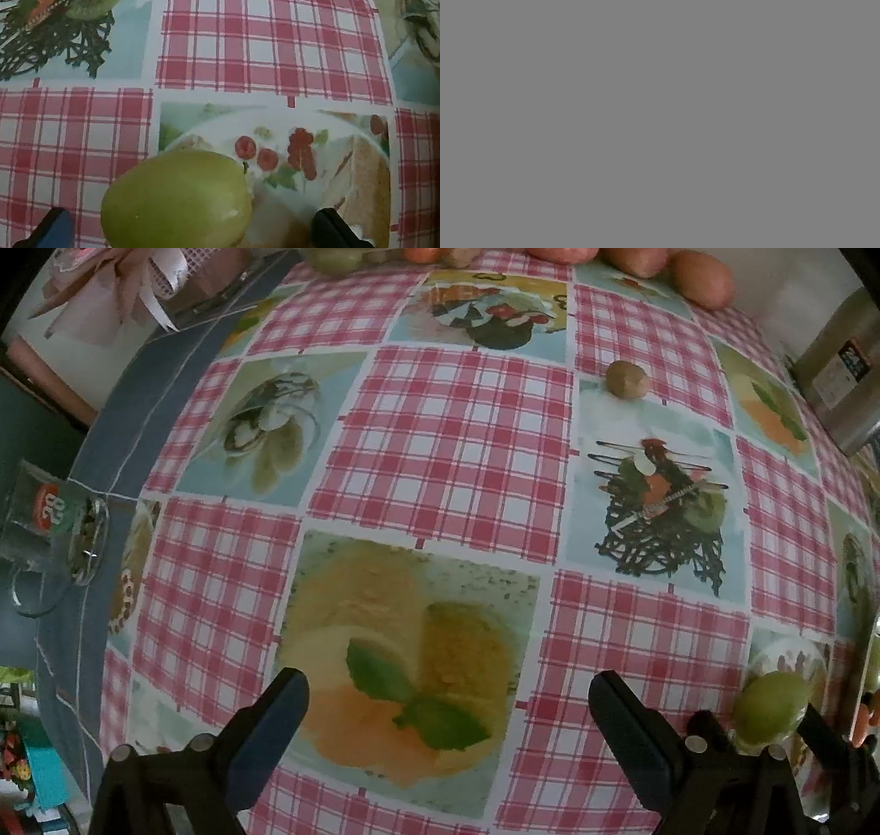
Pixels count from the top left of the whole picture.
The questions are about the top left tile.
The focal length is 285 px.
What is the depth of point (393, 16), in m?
0.138
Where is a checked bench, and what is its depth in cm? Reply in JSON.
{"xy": [266, 5], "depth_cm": 13.7}
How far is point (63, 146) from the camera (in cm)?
12.1
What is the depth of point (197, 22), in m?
0.135
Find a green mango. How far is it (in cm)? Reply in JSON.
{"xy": [176, 209], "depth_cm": 8.0}
